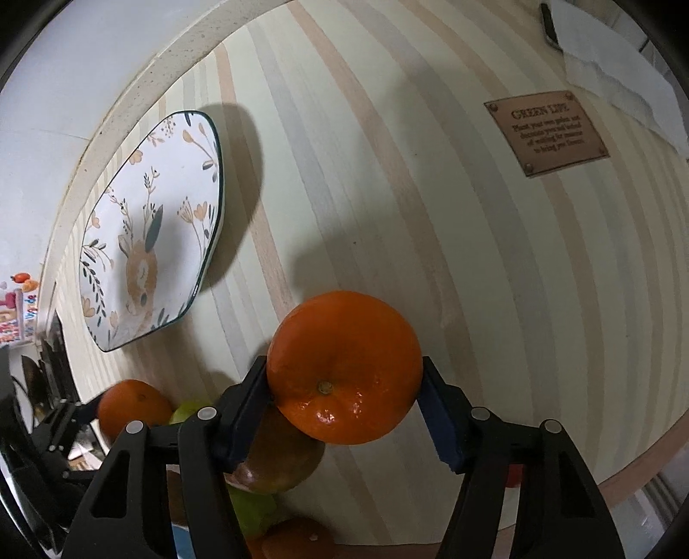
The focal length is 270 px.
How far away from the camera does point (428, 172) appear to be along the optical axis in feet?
0.390

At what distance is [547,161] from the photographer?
0.319 feet

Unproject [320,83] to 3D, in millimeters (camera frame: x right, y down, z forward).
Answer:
(-14, -133, 131)

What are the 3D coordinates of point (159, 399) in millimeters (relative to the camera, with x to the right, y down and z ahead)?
(-148, 86, 166)

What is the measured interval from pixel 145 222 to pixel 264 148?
0.424ft

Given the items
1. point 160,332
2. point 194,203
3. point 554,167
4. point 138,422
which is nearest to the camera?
point 138,422

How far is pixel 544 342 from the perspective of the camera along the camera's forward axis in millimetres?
107

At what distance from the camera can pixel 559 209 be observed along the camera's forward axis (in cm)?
9.9

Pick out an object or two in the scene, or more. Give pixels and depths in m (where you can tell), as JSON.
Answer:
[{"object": "brown leather label", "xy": [547, 131]}, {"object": "striped cloth", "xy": [431, 215], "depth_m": 0.121}]

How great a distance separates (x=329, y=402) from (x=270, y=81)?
203 millimetres

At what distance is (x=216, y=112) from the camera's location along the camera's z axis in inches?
6.17

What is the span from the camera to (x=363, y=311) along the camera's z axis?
9.8 centimetres

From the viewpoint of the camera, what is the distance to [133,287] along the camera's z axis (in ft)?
0.621

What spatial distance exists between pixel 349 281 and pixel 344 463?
115mm

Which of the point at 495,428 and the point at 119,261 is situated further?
the point at 119,261

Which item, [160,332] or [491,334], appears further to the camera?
[160,332]

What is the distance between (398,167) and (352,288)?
6.7 centimetres

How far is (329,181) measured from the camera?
0.441 ft
